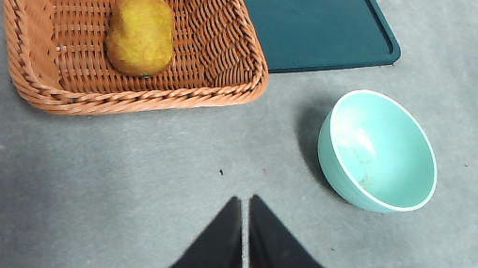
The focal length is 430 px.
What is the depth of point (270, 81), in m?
0.453
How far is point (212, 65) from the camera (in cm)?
40.3
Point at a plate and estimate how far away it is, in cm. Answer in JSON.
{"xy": [314, 11], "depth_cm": 53.7}
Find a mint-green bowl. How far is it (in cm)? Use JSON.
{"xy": [377, 150], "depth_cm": 45.8}
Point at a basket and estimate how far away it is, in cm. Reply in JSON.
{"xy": [33, 21], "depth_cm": 31.8}
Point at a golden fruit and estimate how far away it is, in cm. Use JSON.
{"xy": [140, 35], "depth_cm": 33.6}
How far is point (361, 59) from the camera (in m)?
0.529
